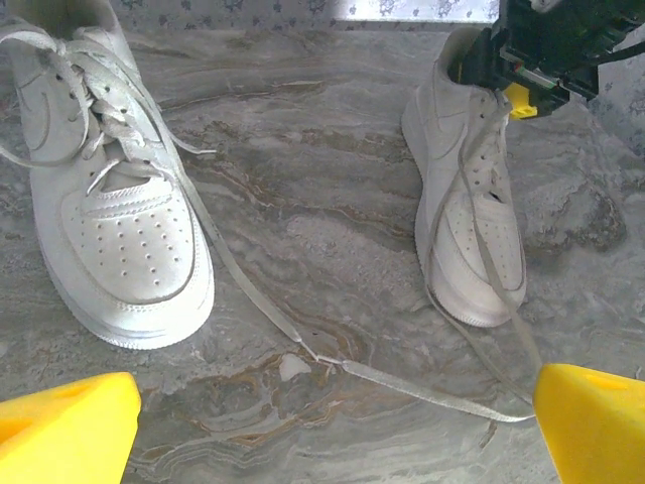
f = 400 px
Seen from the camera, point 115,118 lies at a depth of 24.4 centimetres.
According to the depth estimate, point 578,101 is 61.3 centimetres from the camera.
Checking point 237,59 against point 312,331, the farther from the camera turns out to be point 237,59.
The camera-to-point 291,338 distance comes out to 28.4 centimetres.
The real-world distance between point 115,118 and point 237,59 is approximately 24.9 centimetres.
